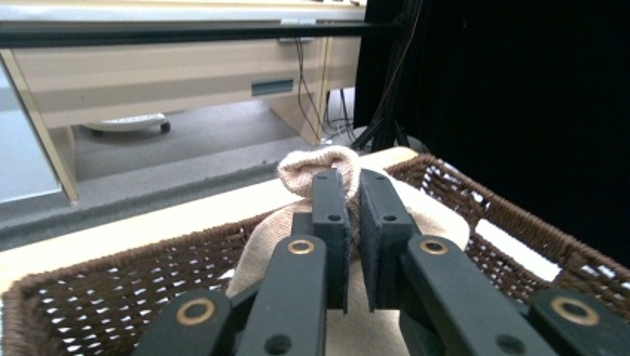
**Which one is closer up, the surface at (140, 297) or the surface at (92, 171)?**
the surface at (140, 297)

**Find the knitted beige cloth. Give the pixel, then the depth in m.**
(315, 163), 0.12 m

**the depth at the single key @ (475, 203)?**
not visible

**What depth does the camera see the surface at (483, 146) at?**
1.36 m

